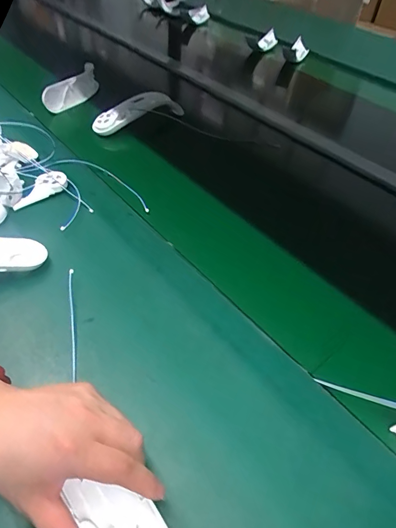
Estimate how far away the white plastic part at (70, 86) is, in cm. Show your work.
Endpoints: (44, 106), (94, 75)
Actual size ≈ 13.7 cm
Apparent size = √((94 − 44)² + (106 − 75)²) = 59 px
Focal length ≈ 370 px
Distance = focal length × actual size / apparent size = 370 × 13.7 / 59 = 85.9 cm
